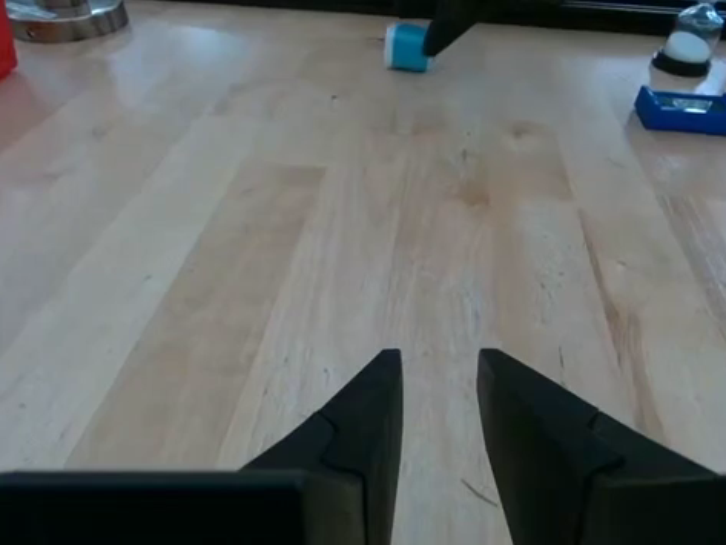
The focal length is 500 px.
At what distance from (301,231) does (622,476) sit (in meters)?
0.206

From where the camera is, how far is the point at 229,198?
266 mm

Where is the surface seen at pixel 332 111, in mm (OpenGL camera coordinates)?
(-20, 109, -338)

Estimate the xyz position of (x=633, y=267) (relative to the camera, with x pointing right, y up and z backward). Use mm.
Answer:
(127, 2, -227)

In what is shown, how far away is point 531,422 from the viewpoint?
7.2 centimetres

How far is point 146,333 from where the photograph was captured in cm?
20.0

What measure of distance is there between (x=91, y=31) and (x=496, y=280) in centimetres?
41.1

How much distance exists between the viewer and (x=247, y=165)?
0.290 metres

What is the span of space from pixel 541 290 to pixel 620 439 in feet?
0.525

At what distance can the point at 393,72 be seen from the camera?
0.386 meters

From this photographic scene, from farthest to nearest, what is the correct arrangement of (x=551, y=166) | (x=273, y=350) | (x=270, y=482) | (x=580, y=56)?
(x=580, y=56) → (x=551, y=166) → (x=273, y=350) → (x=270, y=482)

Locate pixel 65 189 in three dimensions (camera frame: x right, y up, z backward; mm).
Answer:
(-158, 44, -272)

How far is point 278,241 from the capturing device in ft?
0.790

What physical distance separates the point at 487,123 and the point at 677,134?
0.420 feet

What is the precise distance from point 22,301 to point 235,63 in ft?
0.847

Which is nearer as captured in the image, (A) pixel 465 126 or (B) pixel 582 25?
(A) pixel 465 126

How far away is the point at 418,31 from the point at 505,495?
1.175 ft

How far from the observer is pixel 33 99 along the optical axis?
34.9cm

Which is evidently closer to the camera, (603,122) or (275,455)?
(275,455)

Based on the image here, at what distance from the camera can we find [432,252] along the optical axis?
23.5 cm

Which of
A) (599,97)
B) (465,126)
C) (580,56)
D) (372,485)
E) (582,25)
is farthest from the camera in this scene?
(582,25)

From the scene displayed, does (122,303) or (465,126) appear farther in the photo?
(465,126)

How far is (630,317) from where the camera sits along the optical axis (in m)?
0.204
